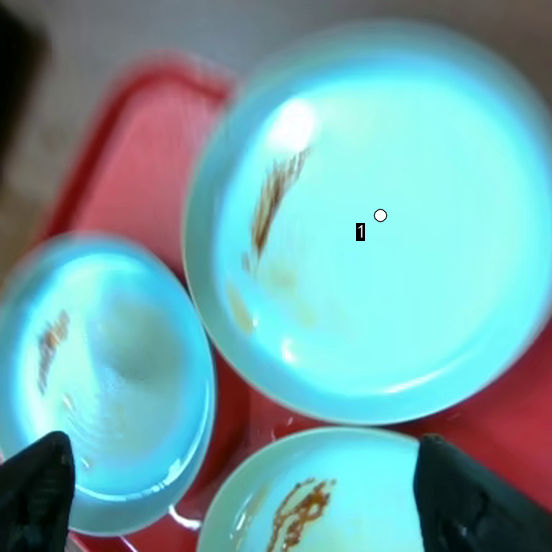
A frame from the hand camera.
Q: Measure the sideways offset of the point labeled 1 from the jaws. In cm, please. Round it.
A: right by 7 centimeters
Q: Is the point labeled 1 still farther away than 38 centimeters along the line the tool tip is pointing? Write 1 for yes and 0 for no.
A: 0
